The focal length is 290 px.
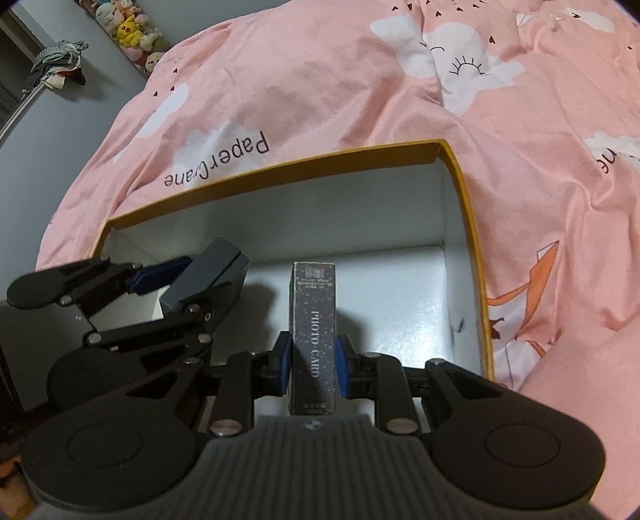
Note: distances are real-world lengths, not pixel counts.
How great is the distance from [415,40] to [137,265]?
14.05 inches

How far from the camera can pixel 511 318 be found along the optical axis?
0.163 m

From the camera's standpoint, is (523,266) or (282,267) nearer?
(523,266)

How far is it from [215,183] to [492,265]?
0.644 ft

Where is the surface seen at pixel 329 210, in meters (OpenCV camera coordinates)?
(0.011, -0.041, 0.204)

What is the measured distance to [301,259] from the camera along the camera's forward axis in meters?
0.268

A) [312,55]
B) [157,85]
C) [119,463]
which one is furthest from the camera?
[157,85]

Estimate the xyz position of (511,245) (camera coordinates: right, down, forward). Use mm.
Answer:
(134, -17, 173)

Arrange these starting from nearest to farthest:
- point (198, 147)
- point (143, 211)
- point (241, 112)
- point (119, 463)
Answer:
1. point (119, 463)
2. point (143, 211)
3. point (241, 112)
4. point (198, 147)

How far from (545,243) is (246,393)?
0.668 feet

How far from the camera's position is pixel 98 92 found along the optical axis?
1155 mm

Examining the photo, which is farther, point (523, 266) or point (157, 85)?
point (157, 85)

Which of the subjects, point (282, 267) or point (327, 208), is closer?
point (327, 208)

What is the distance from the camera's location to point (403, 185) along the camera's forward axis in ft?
0.564

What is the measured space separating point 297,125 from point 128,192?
27.4 centimetres

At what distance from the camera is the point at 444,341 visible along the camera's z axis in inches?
7.96

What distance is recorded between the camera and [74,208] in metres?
0.458

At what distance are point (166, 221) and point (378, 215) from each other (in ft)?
0.559

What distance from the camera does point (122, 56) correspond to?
1.233 meters

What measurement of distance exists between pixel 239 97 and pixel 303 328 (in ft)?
0.946

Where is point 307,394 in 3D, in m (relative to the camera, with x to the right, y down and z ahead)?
(-0.003, 0.054, 0.124)

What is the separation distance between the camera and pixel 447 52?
26.6 centimetres

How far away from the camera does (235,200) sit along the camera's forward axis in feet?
0.660
